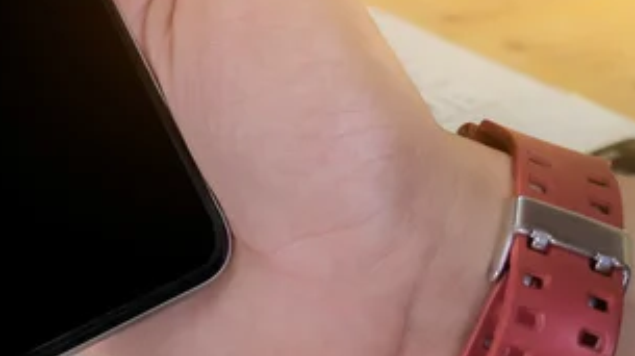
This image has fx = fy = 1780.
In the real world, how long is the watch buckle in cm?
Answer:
2.7 centimeters.
